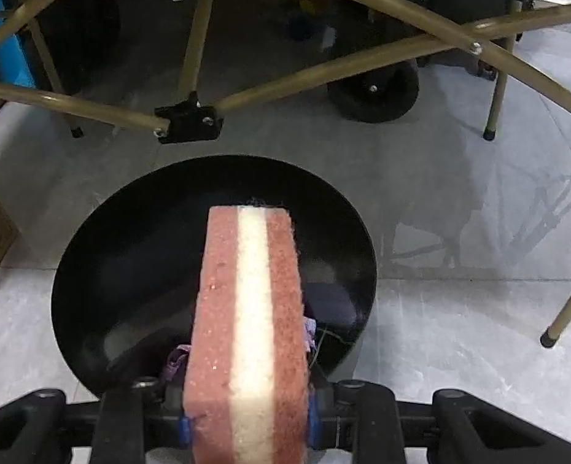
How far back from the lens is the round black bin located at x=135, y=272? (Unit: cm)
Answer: 38.3 cm or so.
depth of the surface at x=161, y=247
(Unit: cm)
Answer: That's 39.6 cm.
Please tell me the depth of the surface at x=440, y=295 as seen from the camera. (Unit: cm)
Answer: Looks like 58.8 cm.
